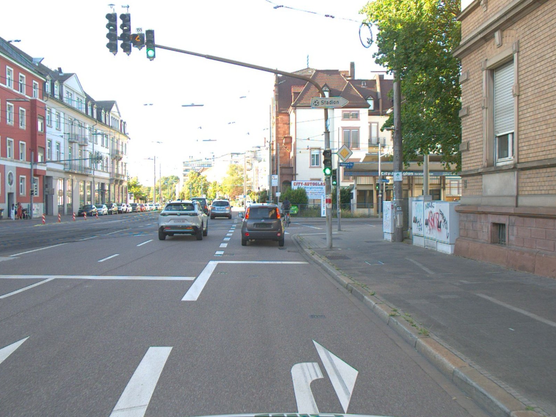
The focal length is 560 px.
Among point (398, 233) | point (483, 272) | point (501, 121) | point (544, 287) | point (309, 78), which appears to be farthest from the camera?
point (398, 233)

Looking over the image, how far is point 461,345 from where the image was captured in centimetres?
584

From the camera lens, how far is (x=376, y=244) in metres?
19.1

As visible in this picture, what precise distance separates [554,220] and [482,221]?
10.2 feet

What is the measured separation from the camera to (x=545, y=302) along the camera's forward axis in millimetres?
7990

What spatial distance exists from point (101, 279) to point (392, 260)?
711cm

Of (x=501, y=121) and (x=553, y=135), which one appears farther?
(x=501, y=121)

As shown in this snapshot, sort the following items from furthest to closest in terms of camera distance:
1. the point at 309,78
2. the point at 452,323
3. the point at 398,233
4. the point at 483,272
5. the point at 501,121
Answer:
the point at 398,233 > the point at 309,78 > the point at 501,121 > the point at 483,272 > the point at 452,323

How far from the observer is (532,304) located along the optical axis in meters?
7.93

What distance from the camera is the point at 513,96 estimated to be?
39.8ft

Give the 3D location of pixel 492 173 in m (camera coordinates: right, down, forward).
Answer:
(4.94, -0.77, 12.98)

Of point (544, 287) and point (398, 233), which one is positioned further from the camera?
point (398, 233)

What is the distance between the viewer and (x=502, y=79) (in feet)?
42.5

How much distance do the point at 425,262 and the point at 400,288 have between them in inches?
158

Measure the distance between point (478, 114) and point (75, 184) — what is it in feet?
229

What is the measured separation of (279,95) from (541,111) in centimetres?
6975

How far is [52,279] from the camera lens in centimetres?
1126

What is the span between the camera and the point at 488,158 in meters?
13.3

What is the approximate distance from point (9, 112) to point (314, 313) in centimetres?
5553

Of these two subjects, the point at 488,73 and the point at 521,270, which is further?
the point at 488,73

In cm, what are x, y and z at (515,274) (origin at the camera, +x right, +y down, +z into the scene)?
(455, 119, 1081)

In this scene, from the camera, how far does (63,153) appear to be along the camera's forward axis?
71.1 m

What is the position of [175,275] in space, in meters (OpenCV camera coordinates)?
(-2.24, 1.40, 12.24)
